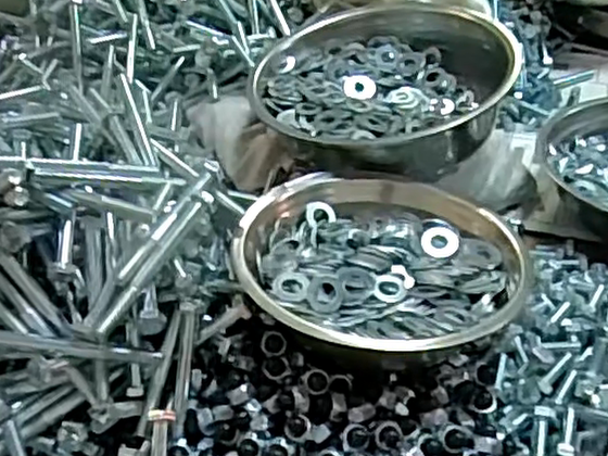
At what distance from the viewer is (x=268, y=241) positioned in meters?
0.500

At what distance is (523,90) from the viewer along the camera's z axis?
831mm

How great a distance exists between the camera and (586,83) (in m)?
0.867

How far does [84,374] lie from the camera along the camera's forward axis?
43.5cm

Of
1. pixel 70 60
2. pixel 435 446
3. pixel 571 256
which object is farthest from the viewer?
pixel 70 60

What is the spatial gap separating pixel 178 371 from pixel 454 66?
406 millimetres

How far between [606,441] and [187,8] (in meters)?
0.560

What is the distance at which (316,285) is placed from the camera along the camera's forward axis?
445mm

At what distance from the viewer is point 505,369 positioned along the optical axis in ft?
1.554

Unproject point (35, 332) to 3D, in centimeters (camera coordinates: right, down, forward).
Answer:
(-15.6, 6.1, 43.0)

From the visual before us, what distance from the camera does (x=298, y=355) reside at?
1.505 ft

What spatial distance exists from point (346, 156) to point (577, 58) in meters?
0.483

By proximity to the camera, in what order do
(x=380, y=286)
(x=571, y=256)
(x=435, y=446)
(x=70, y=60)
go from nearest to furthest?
(x=435, y=446) → (x=380, y=286) → (x=571, y=256) → (x=70, y=60)

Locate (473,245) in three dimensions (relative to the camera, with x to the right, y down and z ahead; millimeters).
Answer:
(113, 12, 490)

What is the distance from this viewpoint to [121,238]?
1.484ft

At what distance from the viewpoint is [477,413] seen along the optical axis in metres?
0.441

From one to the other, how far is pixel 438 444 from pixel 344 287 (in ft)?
0.348

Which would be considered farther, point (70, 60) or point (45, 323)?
point (70, 60)

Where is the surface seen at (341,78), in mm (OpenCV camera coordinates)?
(33, -132, 654)

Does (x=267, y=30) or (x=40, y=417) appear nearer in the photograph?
(x=40, y=417)

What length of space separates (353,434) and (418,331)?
6.9 cm

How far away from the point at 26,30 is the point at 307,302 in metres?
0.531

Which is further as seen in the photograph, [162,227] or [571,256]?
[571,256]
